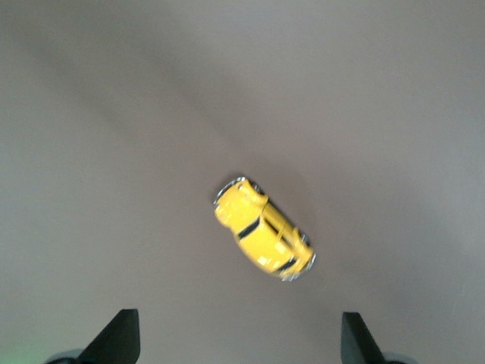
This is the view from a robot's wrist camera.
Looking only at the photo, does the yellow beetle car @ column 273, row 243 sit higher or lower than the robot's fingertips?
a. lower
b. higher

b. higher

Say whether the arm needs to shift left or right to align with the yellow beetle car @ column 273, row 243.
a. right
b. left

a. right

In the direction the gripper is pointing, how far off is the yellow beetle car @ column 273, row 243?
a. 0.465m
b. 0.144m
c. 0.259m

b. 0.144m

